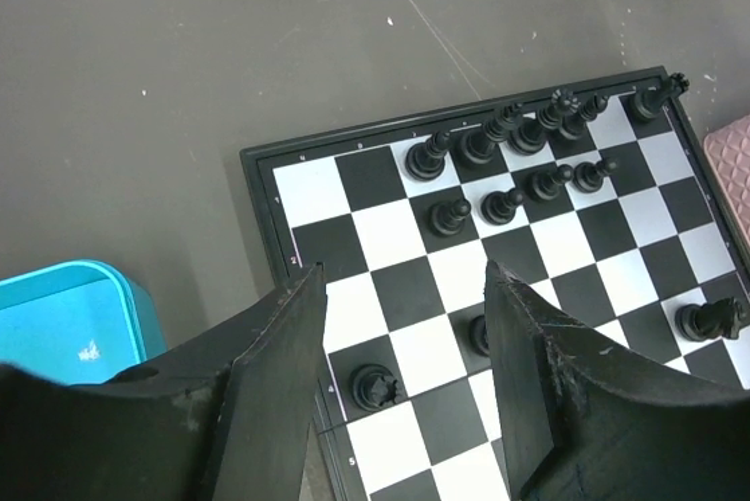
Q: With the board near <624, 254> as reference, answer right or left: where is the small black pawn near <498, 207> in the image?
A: Left.
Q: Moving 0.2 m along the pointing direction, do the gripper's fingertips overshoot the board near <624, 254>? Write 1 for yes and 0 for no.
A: 1
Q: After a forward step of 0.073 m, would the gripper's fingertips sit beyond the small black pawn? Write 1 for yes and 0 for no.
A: 0
